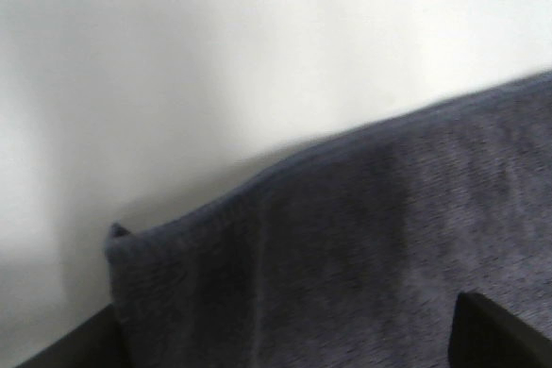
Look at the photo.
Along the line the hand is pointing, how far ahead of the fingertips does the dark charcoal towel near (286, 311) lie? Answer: 0.015 metres.
